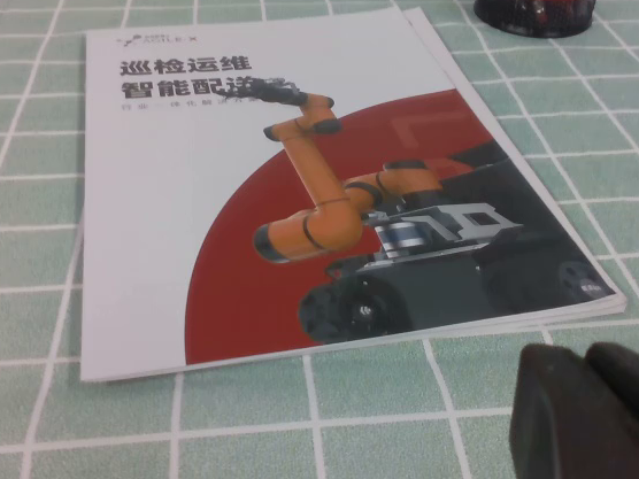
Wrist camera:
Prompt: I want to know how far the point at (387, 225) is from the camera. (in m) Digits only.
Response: 0.326

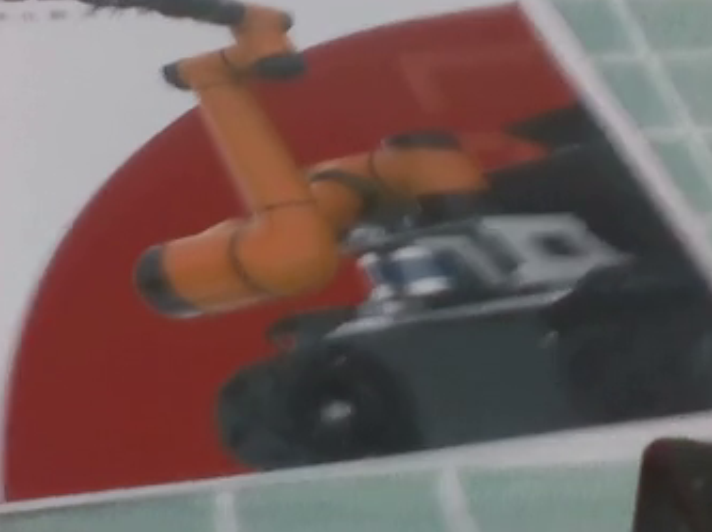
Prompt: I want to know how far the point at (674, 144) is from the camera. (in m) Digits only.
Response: 0.383

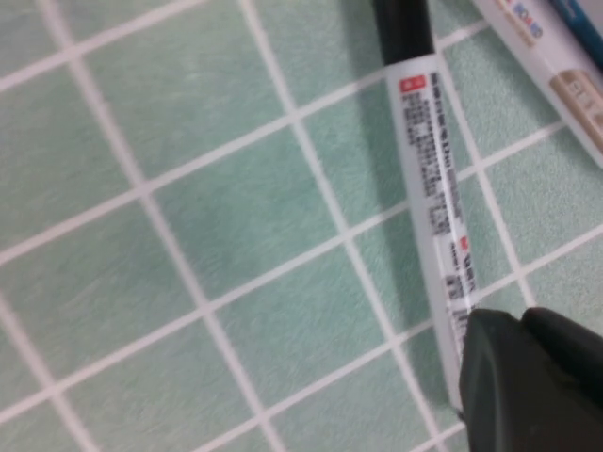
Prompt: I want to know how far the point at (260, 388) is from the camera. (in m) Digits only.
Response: 0.167

